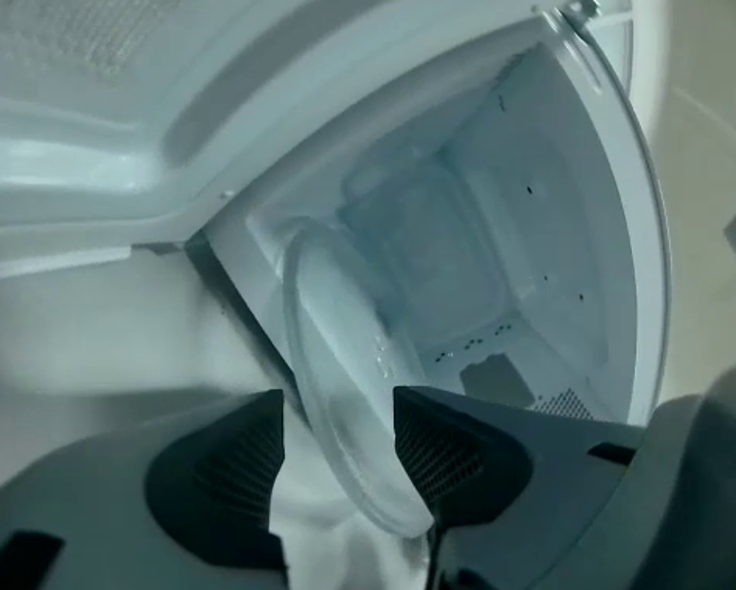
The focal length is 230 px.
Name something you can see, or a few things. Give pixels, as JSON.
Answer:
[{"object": "glass plate", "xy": [343, 346]}]

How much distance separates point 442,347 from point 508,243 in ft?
0.63

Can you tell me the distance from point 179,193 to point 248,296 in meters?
0.07

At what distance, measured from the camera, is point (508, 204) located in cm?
24.3

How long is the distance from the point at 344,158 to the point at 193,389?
0.14 m

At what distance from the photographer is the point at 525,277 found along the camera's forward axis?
29.4cm

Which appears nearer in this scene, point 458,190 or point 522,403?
point 522,403

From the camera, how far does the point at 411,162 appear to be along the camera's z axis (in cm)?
28.2

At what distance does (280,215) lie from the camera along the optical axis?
5.17 inches

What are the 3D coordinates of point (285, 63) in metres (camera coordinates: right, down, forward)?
(-0.019, -0.059, 0.041)

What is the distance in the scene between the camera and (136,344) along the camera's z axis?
73 mm

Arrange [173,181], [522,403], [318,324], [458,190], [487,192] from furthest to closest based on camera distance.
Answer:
[458,190] → [487,192] → [522,403] → [318,324] → [173,181]

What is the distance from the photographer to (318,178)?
11.5 centimetres

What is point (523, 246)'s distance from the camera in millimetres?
264

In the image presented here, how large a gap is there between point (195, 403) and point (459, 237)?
1.140ft

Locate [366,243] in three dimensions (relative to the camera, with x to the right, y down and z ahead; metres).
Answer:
(-0.002, -0.076, 0.344)

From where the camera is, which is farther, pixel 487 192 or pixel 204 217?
pixel 487 192

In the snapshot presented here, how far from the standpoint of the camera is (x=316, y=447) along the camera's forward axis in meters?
0.15
